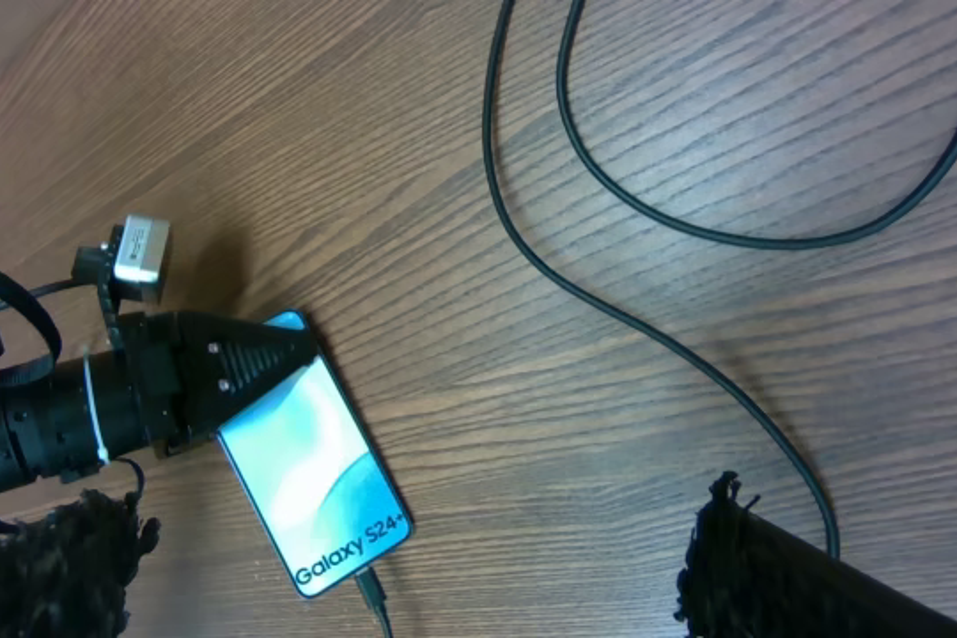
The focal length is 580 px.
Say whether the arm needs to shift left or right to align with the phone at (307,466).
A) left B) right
A)

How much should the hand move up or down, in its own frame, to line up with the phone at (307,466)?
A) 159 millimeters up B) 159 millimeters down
B)

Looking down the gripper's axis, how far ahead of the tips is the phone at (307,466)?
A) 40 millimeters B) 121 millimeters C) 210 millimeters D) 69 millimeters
C)

